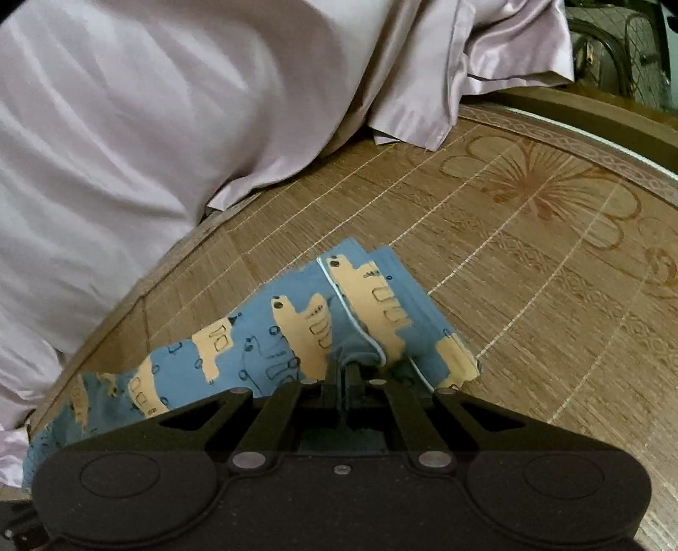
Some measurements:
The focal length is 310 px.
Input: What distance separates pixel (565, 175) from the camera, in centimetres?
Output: 23.1
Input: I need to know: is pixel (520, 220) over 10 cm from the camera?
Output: Yes
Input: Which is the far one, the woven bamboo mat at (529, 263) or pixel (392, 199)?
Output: pixel (392, 199)
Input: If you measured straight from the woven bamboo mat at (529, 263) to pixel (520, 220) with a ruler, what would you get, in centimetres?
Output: 4.5
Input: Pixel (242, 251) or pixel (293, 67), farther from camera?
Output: pixel (242, 251)
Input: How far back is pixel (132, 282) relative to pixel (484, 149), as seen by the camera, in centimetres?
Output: 13.4
